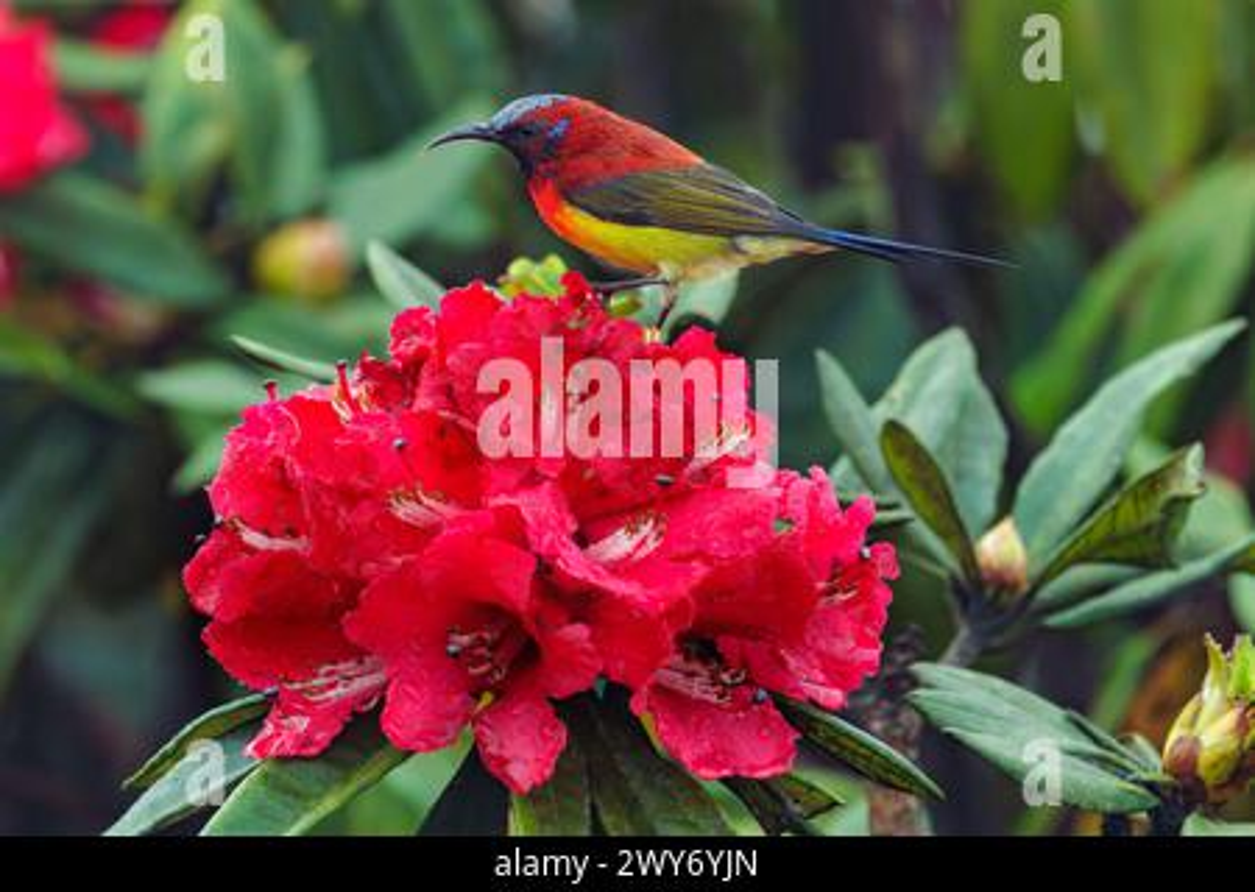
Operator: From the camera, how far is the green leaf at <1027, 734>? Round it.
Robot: 75 centimeters
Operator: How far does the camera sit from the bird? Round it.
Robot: 75 centimeters
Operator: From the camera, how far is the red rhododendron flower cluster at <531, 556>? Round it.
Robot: 68 centimeters
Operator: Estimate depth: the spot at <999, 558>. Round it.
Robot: 81 centimeters
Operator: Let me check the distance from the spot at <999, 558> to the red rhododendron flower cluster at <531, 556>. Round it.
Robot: 16 centimeters
